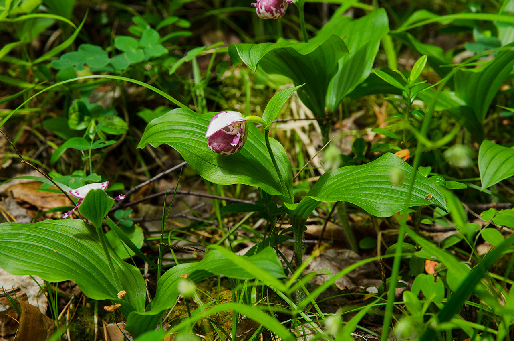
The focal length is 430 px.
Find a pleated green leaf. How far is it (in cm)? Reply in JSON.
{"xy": [200, 275], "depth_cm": 23.7}
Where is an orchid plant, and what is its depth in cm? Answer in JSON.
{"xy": [270, 155], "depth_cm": 27.3}
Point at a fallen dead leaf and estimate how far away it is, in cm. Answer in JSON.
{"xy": [337, 264], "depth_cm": 34.6}
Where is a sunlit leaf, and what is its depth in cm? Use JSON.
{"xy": [371, 189], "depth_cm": 26.4}
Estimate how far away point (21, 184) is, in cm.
40.7
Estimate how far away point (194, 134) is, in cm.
28.4
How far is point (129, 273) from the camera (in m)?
0.268
